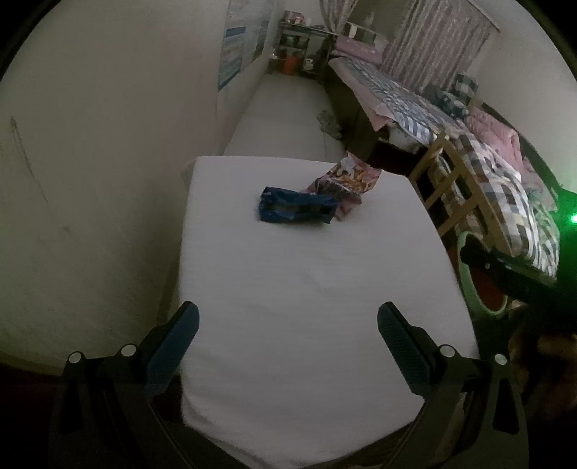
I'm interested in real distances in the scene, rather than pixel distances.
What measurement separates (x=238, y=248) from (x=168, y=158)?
0.397m

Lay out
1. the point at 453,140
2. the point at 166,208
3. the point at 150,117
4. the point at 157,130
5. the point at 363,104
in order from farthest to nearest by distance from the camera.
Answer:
1. the point at 363,104
2. the point at 453,140
3. the point at 166,208
4. the point at 157,130
5. the point at 150,117

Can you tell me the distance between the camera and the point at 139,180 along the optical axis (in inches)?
15.49

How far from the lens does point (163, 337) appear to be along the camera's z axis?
0.073 m

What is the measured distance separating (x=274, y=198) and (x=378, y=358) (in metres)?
0.301

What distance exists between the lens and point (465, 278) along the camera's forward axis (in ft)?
1.232

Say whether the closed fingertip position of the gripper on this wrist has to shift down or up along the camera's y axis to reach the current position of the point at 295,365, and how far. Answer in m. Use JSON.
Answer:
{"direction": "down", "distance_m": 0.122}

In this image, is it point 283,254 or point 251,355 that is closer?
point 251,355

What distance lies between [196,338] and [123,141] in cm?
36.5

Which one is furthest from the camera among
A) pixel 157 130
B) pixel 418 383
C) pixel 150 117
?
pixel 157 130

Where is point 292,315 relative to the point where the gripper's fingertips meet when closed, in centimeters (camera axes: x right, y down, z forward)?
(0.5, 6.4, 15.7)

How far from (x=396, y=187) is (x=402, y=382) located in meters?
0.445

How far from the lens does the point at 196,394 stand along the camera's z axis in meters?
0.204

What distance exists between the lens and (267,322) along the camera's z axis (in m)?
0.276

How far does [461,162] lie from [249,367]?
982 millimetres

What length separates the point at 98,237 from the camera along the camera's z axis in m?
0.282

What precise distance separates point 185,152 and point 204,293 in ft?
1.772

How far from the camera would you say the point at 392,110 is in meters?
0.804

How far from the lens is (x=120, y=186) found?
32.9 cm

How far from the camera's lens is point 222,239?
32.5 centimetres

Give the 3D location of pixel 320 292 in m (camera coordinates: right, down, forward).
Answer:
(0.045, 0.073, 0.315)

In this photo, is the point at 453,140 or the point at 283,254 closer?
the point at 283,254

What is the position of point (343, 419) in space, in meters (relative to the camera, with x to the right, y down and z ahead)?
(0.073, 0.236, 0.221)

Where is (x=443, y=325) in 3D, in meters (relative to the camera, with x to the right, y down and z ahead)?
(0.297, 0.159, 0.329)

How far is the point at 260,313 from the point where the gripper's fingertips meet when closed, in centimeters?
16.5

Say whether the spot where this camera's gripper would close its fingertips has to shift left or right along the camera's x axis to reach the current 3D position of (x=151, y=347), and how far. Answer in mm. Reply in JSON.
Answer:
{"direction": "left", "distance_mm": 53}

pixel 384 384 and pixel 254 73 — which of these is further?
pixel 254 73
